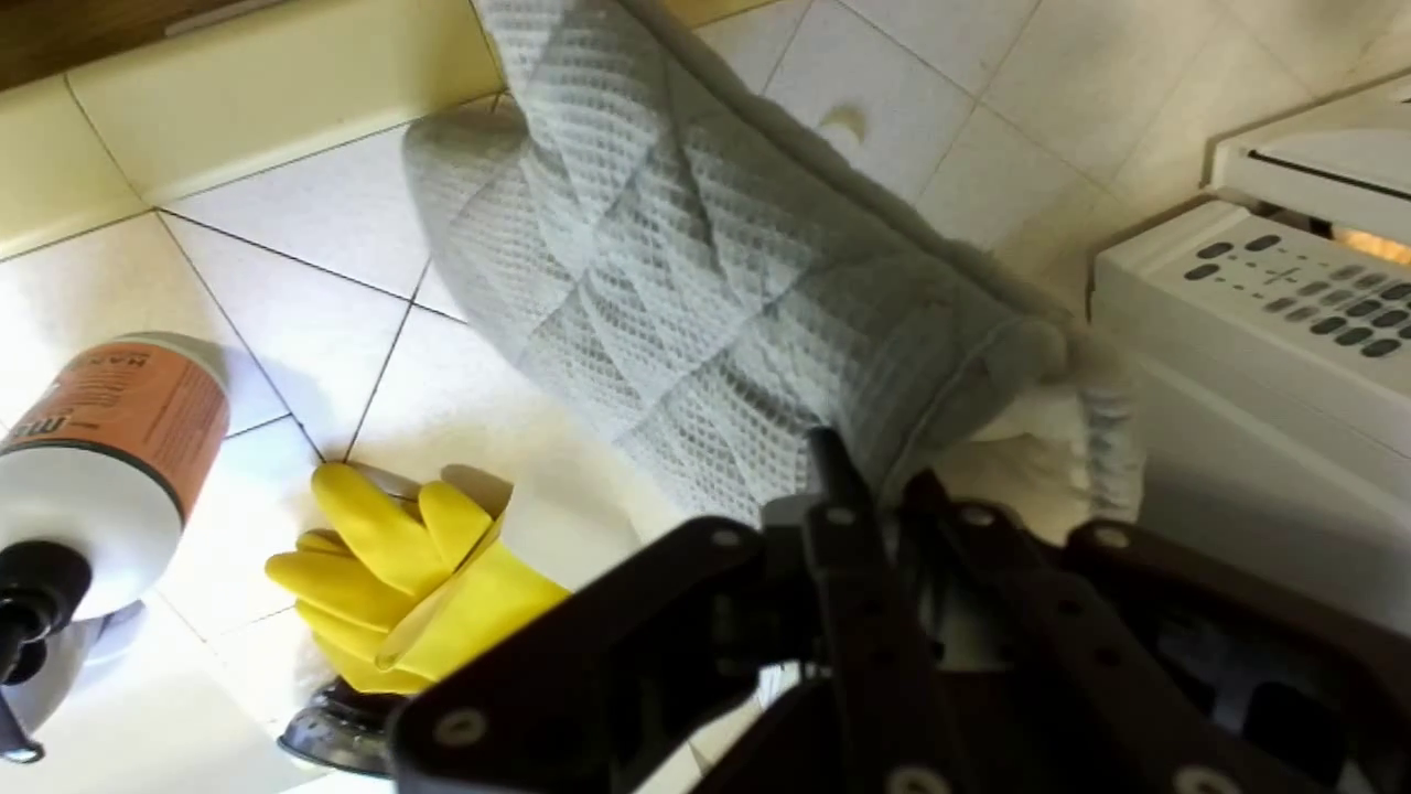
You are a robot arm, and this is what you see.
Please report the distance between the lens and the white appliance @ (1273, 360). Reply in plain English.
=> Around 36.7 cm.
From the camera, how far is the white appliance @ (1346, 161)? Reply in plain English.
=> Approximately 38.2 cm.
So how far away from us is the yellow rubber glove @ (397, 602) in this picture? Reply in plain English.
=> That's 42.4 cm.
